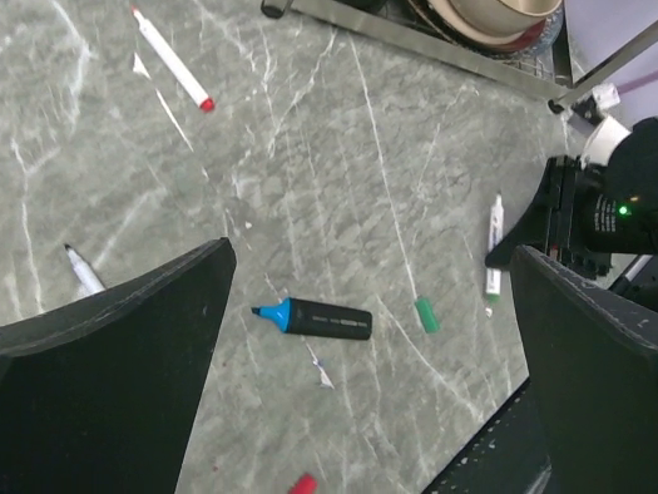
Cutting the print down the middle and keeping only the left piece, would you still have most of the green cap at (x=430, y=321)?
=> No
With the gripper at the image centre, which of its sides is less likely to bump the green cap at (x=430, y=321), left or right?
=> Left
